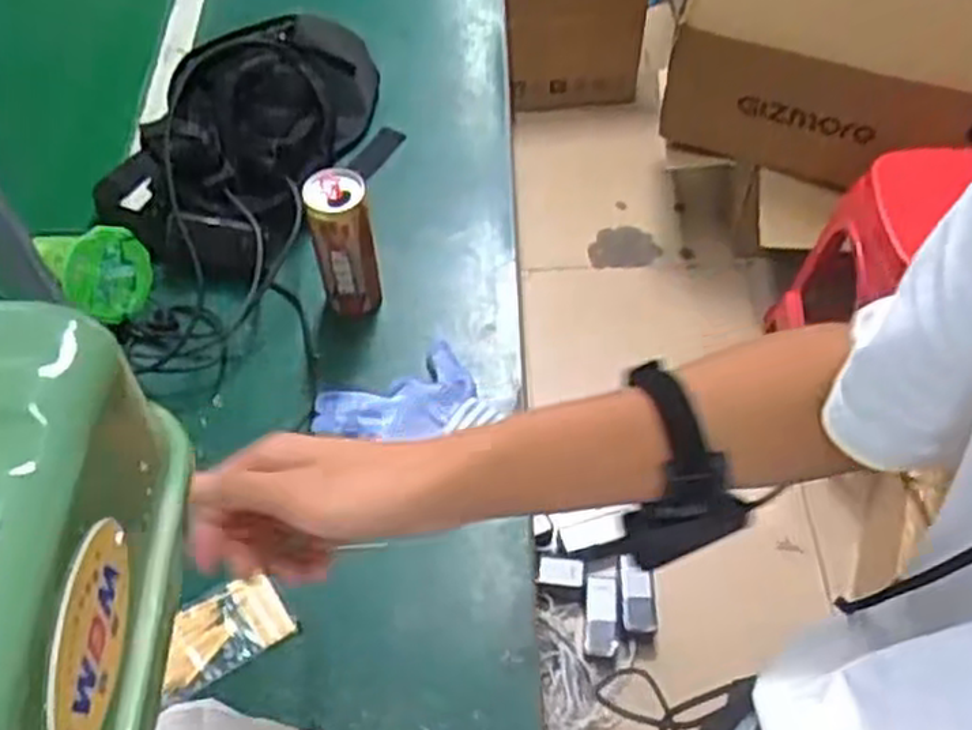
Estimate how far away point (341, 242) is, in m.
0.854
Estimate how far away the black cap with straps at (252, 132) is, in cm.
101.9
